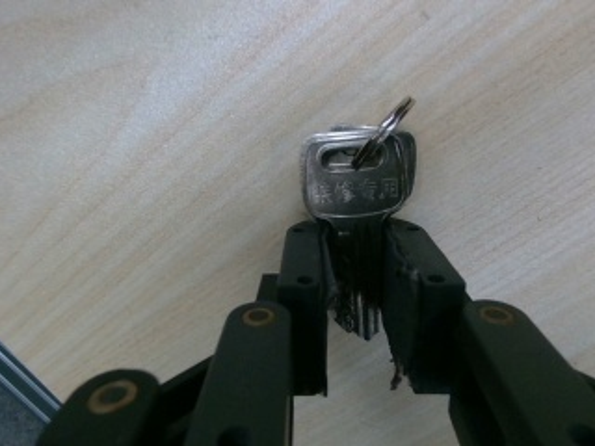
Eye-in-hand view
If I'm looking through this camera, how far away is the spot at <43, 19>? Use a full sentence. Seen from the camera, the spot at <43, 19> lies at a depth of 96 mm.
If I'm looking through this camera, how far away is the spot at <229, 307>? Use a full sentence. Seen from the camera, the spot at <229, 307> lies at a depth of 114 mm.
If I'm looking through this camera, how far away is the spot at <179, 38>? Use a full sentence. Seen from the camera, the spot at <179, 38> lies at a depth of 96 mm.
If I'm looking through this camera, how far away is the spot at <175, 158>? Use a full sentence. Seen from the camera, the spot at <175, 158> lies at a depth of 103 mm.
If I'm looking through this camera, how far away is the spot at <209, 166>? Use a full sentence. Seen from the camera, the spot at <209, 166> lies at a depth of 103 mm.
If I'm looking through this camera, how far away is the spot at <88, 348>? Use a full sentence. Seen from the camera, the spot at <88, 348> lies at a depth of 119 mm.
